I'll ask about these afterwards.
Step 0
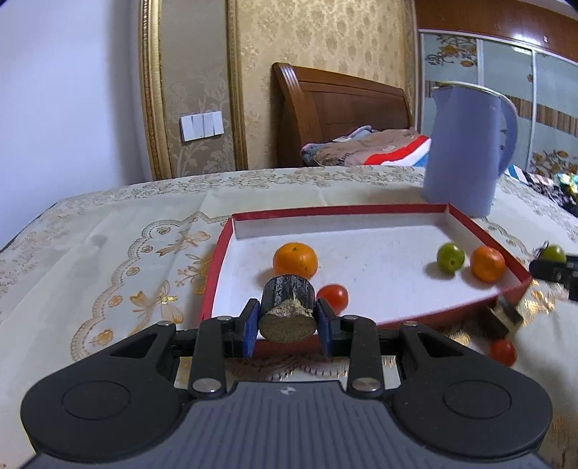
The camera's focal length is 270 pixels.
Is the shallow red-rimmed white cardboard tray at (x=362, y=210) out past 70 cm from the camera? no
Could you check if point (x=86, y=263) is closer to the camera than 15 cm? no
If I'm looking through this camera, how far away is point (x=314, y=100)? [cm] 124.2 cm
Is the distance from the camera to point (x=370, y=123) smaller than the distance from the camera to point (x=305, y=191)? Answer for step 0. no
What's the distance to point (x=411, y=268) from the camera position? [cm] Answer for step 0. 27.9 cm
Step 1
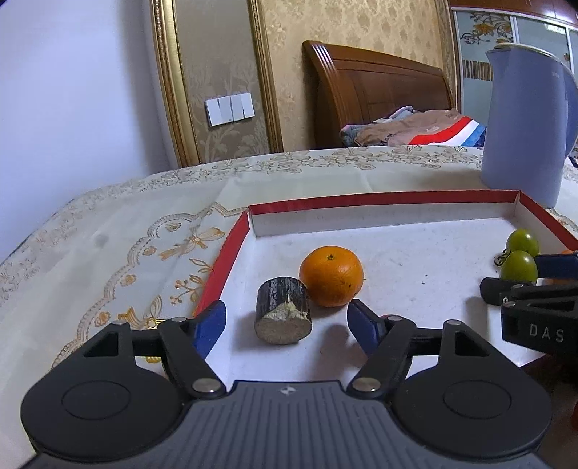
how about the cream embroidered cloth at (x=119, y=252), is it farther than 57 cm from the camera no
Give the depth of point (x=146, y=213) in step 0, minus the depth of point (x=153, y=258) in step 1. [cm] 17.0 cm
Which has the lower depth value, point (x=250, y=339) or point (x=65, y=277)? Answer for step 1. point (x=250, y=339)
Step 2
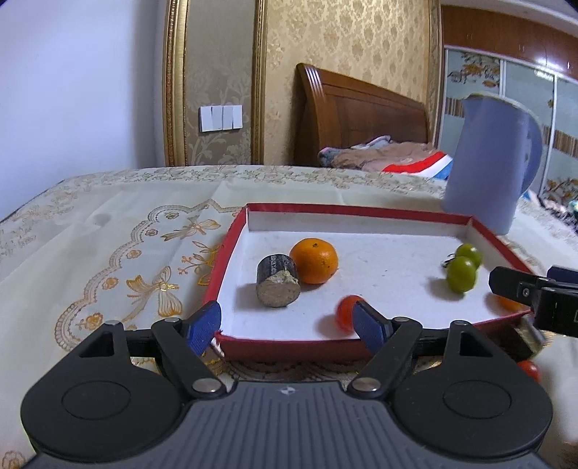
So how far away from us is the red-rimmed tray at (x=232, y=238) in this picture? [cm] 25.3 cm
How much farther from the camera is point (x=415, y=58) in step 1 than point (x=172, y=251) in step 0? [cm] 127.8 cm
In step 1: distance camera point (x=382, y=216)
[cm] 25.4 cm
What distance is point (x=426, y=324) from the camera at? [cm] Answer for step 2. 19.6 cm
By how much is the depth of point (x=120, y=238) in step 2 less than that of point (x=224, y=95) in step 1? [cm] 50.3 cm
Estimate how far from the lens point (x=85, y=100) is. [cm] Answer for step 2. 58.1 cm
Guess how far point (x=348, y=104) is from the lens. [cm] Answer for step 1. 107.9 cm
